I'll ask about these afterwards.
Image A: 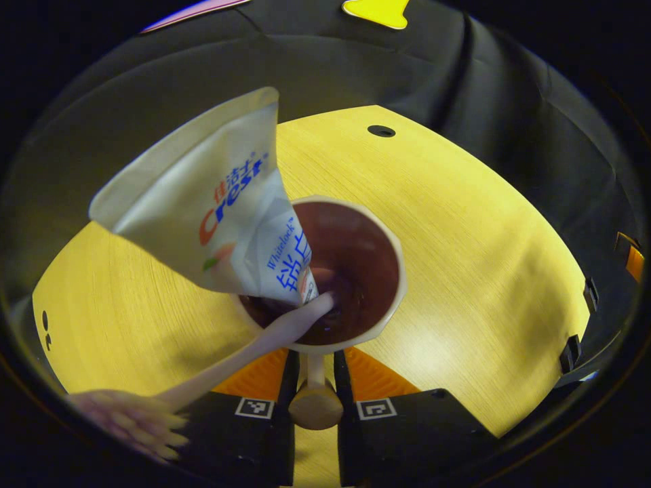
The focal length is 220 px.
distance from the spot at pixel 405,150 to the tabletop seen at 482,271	0.248 metres.
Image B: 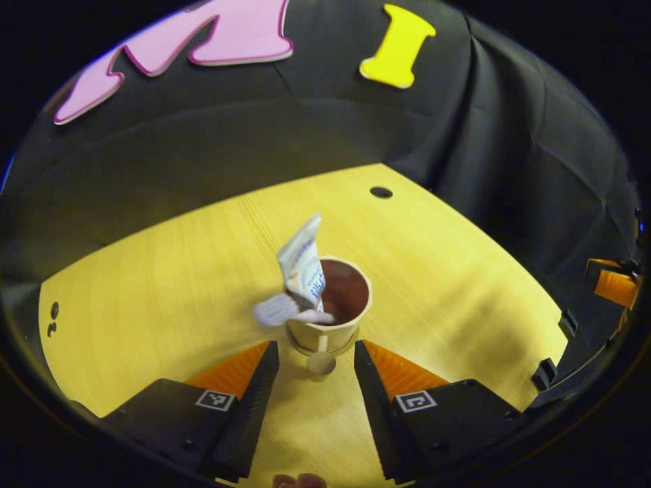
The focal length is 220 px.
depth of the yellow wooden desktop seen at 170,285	0.259 metres.
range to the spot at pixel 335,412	0.165 metres.
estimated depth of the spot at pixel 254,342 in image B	0.223 metres.
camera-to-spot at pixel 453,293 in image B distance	0.286 metres.
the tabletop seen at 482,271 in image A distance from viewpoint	0.203 metres.
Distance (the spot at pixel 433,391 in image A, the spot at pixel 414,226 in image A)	0.199 metres.
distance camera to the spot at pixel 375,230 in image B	0.380 metres.
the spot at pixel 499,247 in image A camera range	0.221 metres.
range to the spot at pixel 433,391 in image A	0.065 metres.
